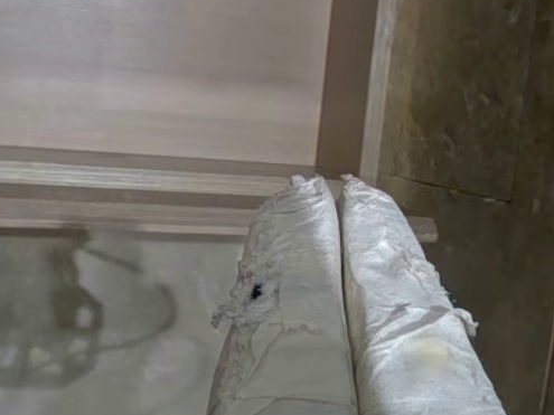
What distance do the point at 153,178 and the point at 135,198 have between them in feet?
0.285

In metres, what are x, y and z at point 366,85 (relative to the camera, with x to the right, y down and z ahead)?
(0.079, -0.108, 0.652)

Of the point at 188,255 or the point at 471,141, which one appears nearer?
the point at 471,141

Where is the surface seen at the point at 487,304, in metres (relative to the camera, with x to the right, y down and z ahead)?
(0.191, 0.089, 0.655)

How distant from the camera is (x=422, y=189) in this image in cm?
80.0

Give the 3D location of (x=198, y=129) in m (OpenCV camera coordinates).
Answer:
(-0.078, -0.077, 0.718)

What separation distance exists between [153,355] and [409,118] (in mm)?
488

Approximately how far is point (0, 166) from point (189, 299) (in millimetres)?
505

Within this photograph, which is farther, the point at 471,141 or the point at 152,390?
the point at 152,390

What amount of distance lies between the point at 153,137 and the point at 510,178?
33.4 cm

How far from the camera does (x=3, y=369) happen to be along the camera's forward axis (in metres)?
0.958

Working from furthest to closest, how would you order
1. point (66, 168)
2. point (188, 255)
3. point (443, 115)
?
point (188, 255), point (443, 115), point (66, 168)

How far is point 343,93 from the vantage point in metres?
0.709

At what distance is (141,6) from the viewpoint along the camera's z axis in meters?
0.671

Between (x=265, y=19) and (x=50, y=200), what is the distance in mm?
313

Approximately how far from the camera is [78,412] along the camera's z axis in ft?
3.274

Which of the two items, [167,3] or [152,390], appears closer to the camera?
[167,3]

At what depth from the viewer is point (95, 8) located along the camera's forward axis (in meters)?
0.656

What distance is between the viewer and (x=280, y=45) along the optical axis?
72.9 cm

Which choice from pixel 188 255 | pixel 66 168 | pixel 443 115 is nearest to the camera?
pixel 66 168

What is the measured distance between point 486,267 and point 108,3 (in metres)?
0.419

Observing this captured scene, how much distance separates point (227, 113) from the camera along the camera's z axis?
2.381ft

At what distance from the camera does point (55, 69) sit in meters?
0.655
